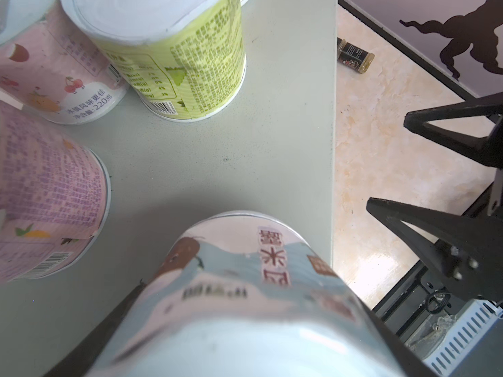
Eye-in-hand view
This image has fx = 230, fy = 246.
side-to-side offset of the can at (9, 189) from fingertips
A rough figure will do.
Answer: Left 0.08m.
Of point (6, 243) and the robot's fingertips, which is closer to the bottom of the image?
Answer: The robot's fingertips.
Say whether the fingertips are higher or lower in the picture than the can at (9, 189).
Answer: Lower.
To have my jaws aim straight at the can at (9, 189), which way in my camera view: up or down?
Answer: Up.
